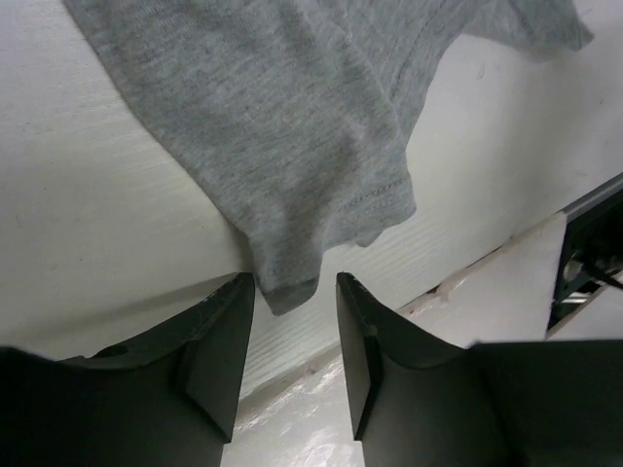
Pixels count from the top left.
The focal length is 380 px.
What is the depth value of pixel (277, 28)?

12.7 cm.

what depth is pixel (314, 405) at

Depth: 19.2 cm.

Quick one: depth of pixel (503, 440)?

Around 3.2 cm.

